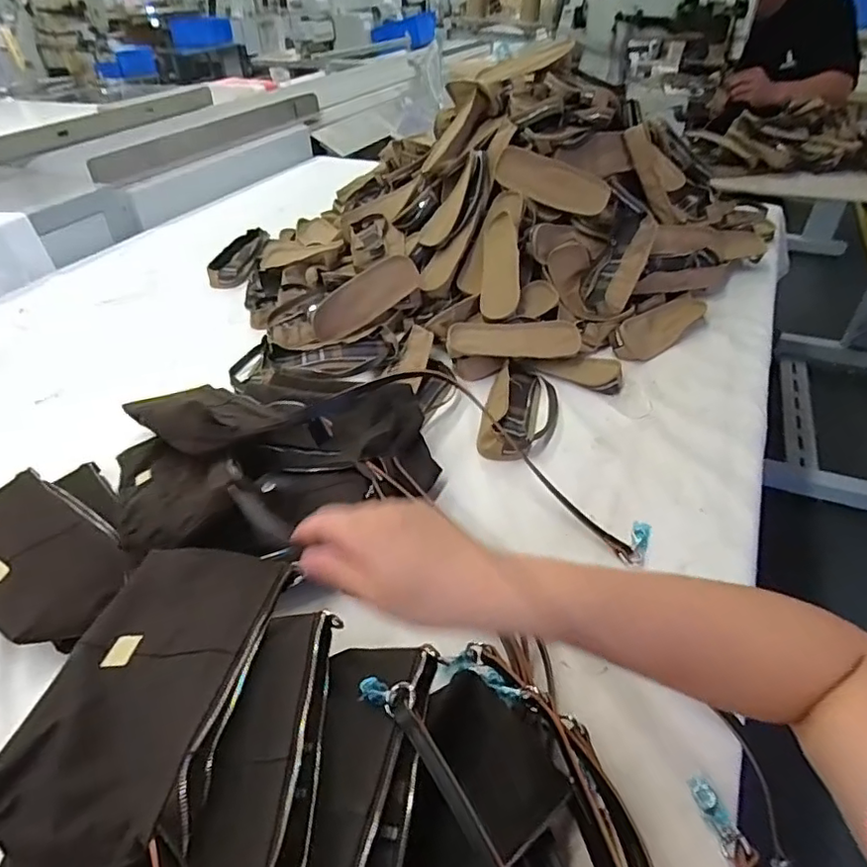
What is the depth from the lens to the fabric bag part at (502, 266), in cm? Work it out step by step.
Edges: (500, 211), (500, 320)
Physical size across the view ≈ 16.9 cm
Apparent size = 320 − 211 = 109 px
Focal length ≈ 570 px
Distance = focal length × physical size ÷ apparent size = 570 × 16.9 ÷ 109 = 88.4 cm
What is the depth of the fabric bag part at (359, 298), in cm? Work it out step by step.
Edges: (314, 334), (413, 262)
Physical size across the view ≈ 19.2 cm
Apparent size = √((413 − 314)² + (334 − 262)²) = 122 px
Distance = focal length × physical size ÷ apparent size = 570 × 19.2 ÷ 122 = 89.7 cm
